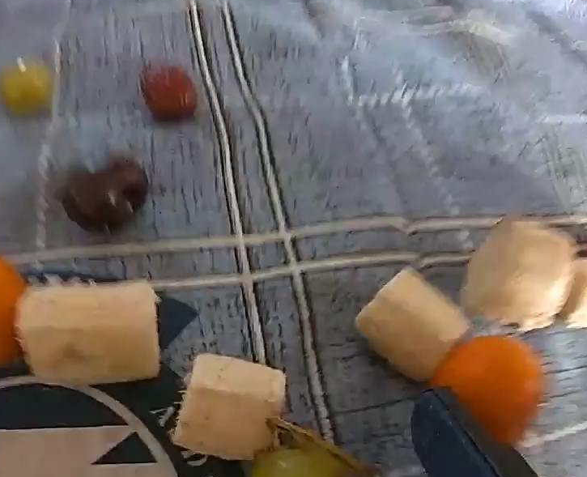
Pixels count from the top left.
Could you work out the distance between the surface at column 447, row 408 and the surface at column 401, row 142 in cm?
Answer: 13.2 cm
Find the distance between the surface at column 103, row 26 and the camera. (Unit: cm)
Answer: 22.4 cm
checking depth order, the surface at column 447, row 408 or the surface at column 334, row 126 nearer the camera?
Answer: The surface at column 447, row 408
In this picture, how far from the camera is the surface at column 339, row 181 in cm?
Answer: 19.1 cm
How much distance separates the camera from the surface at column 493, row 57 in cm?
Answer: 26.5 cm
